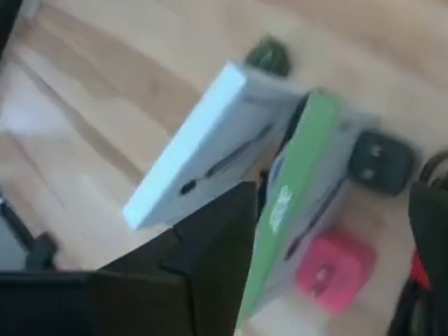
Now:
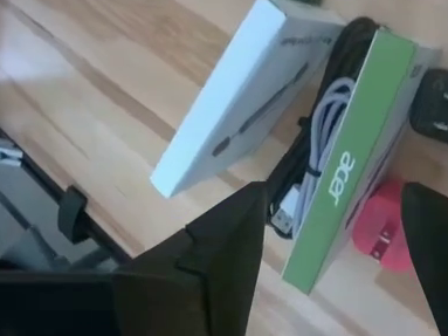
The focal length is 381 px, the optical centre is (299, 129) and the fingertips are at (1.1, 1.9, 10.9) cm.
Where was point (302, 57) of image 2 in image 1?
[265, 118]
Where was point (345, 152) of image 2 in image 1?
[284, 186]
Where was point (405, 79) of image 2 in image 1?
[333, 128]
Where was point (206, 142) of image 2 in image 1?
[173, 179]
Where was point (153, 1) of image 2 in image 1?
[150, 69]
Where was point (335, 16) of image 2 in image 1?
[296, 87]
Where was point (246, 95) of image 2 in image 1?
[211, 142]
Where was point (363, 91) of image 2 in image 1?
[300, 136]
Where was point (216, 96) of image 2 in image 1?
[186, 139]
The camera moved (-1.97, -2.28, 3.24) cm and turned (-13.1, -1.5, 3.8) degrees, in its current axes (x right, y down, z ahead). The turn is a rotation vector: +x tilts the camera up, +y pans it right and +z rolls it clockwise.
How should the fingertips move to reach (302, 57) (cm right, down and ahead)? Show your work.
Same point in image 1: (265, 118)
Lens distortion: small
With the camera's turn undone = (265, 118) rotated by (13.1, 1.5, -3.8) degrees = (270, 31)
Disparity in x = 270 − 302 = -32 px
Pixels from centre = 270 − 299 = -29 px
Depth = (focal length × move right − pixels from centre × move ahead) ÷ disparity = (381 × (-1.97) − (-29) × 3.24) ÷ (-32) = (-750.57 − (-93.96)) ÷ (-32) = -656.61 ÷ (-32) = 20.5 cm
Right of the camera = (x − centre x) × depth ÷ focal length = (302 − 299) × 20.5 ÷ 381 = 0.2 cm
Down from the camera = (y − centre y) × depth ÷ focal length = (57 − 129) × 20.5 ÷ 381 = -3.9 cm
From the fingertips = (right, down, depth) − fingertips = (0.2, -3.9, 20.5) − (1.1, 1.9, 10.9) = (-0.9, -5.8, 9.6) cm
Would closing now pinch that exact spot? no
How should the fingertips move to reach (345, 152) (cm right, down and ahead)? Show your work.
Same point in image 1: (284, 186)
Lens distortion: small
With the camera's turn undone = (284, 186) rotated by (13.1, 1.5, -3.8) degrees = (295, 99)
Disparity in y = 99 − 152 = -53 px
Pixels from centre = 99 − 129 = -30 px
Depth = (focal length × move down − pixels from centre × move ahead) ÷ disparity = (381 × (-2.28) − (-30) × 3.24) ÷ (-53) = (-868.68 − (-97.2)) ÷ (-53) = -771.48 ÷ (-53) = 14.6 cm
Right of the camera = (x − centre x) × depth ÷ focal length = (345 − 299) × 14.6 ÷ 381 = 1.8 cm
Down from the camera = (y − centre y) × depth ÷ focal length = (152 − 129) × 14.6 ÷ 381 = 0.9 cm
From the fingertips = (right, down, depth) − fingertips = (1.8, 0.9, 14.6) − (1.1, 1.9, 10.9) = (0.7, -1.0, 3.7) cm
Would closing now pinch that exact spot? no
